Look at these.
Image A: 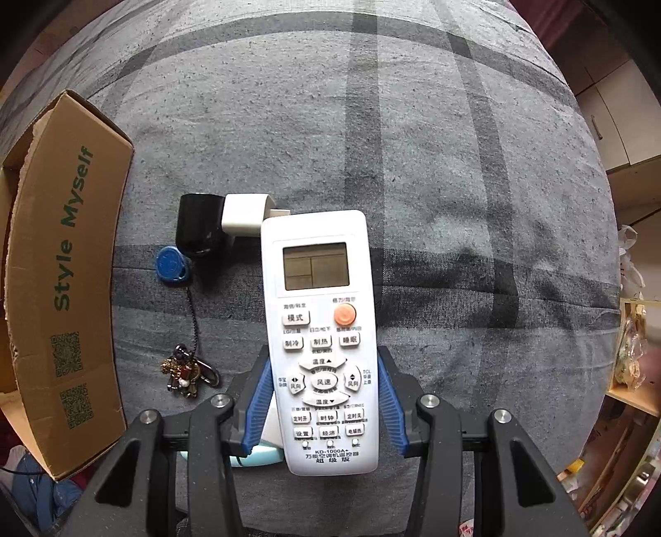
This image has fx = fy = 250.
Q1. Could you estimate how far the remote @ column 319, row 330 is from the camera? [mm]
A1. 102

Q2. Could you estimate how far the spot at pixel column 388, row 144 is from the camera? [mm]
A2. 167

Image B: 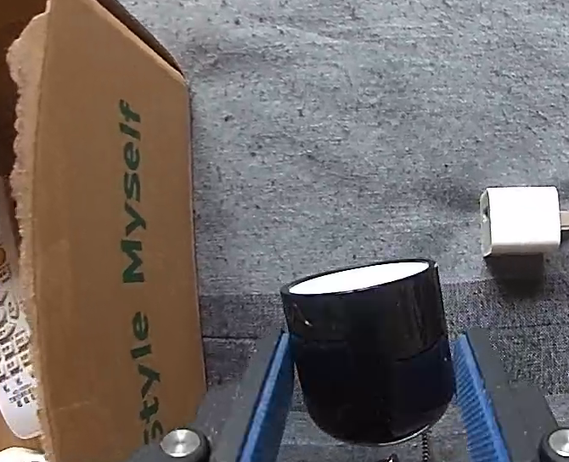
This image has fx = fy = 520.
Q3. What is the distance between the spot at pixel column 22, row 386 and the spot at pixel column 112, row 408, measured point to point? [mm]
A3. 112

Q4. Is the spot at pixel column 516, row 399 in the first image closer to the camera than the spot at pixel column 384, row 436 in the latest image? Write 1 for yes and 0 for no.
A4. 0

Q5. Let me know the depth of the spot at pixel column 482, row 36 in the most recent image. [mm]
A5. 214

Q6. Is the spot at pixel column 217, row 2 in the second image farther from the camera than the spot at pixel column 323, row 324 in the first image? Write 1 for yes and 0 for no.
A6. 1

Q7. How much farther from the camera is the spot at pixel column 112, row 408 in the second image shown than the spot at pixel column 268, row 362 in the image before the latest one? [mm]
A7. 53

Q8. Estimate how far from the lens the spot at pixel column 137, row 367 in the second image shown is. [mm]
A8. 178

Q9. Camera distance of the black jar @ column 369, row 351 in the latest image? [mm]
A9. 111

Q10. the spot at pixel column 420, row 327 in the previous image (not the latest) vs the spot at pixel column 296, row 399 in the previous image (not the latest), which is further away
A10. spot at pixel column 420, row 327 in the previous image (not the latest)

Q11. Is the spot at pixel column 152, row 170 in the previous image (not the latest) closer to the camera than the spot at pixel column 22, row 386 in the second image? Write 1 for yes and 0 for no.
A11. 1

